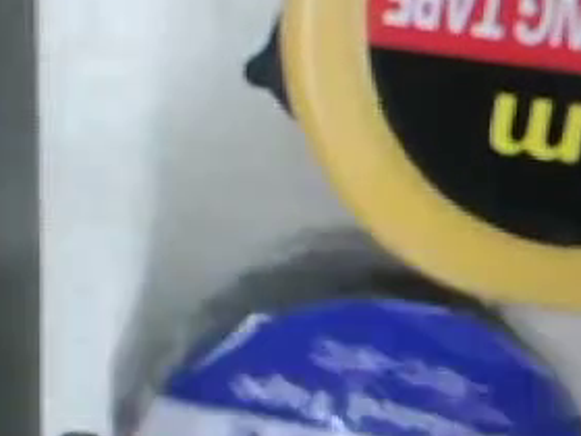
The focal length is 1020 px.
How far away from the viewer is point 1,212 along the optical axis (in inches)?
4.81

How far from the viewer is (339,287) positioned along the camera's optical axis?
12.0 centimetres

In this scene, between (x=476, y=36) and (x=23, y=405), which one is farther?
(x=23, y=405)

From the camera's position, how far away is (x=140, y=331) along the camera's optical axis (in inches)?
4.93

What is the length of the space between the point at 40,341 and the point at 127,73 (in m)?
0.036

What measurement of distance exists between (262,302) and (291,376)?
17 mm

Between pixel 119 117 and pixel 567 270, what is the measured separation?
0.053m

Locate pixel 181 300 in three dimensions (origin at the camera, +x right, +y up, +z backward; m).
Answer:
(-0.013, -0.010, -0.123)

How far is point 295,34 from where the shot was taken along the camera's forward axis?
0.090 metres

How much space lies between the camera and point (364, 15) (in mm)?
88

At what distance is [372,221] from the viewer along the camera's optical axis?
0.094 m

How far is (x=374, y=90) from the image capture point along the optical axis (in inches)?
3.55

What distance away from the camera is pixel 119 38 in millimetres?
114

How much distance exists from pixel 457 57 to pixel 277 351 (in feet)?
0.121

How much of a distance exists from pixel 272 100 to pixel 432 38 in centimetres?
2.9

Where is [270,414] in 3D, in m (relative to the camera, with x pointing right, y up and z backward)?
(-0.002, -0.021, -0.108)

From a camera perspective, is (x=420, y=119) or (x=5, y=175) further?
(x=5, y=175)

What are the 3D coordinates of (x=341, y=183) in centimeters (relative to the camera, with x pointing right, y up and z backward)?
(0.5, 0.3, -9.4)

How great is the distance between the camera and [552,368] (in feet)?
0.394

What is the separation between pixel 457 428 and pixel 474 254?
2.3cm
